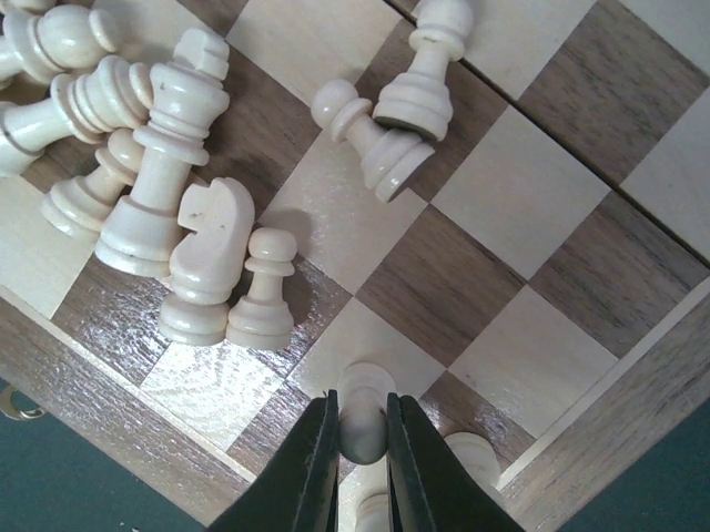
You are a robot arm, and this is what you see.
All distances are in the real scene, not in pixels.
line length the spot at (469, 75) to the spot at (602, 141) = 3.3 cm
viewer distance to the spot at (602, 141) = 9.7 cm
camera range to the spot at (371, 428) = 8.9 cm
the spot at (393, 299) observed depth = 10.9 cm
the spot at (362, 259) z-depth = 10.7 cm
